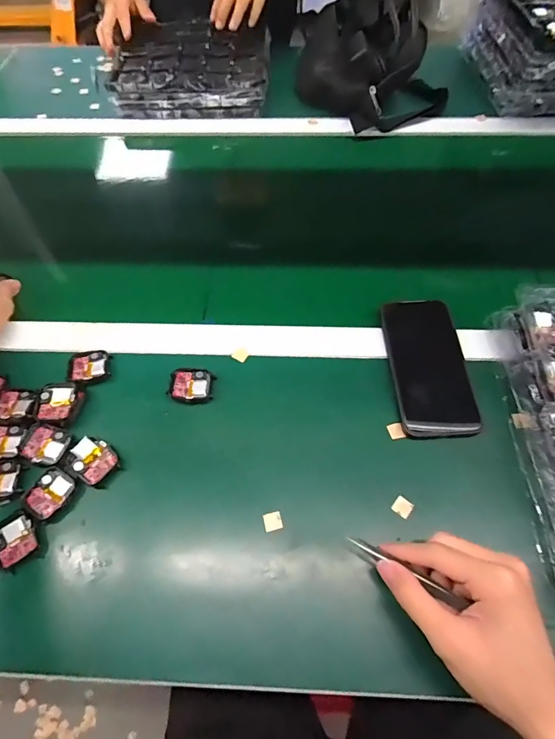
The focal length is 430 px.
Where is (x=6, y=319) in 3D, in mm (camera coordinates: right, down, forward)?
(-308, -57, 484)

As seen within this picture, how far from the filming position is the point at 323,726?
445mm

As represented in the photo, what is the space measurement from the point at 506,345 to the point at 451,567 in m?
0.24

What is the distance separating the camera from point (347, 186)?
0.71 meters

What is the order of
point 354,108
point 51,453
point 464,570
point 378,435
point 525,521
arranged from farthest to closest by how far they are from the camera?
point 354,108, point 378,435, point 51,453, point 525,521, point 464,570

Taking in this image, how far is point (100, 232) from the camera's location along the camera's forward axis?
1029 millimetres

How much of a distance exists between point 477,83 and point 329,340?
0.66 metres

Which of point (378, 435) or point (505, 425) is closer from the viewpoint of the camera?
point (505, 425)

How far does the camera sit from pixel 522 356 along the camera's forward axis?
42.9 cm

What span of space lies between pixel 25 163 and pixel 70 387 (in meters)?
0.65

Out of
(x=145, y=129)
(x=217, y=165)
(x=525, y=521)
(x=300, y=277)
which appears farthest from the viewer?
(x=217, y=165)

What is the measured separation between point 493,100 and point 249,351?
657mm

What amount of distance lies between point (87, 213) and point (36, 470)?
757 mm

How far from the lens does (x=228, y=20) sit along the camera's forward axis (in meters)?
0.75

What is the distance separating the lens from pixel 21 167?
2.771 ft

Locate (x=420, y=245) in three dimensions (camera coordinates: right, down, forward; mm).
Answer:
(211, -182, 626)

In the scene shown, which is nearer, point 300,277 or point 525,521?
point 525,521

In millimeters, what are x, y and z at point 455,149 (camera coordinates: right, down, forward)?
(336, -415, 803)

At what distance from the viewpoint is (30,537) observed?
376 millimetres

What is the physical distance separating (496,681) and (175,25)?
1.12m

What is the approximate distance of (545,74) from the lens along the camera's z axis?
660 mm

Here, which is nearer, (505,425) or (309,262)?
(505,425)

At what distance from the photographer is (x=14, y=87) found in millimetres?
825
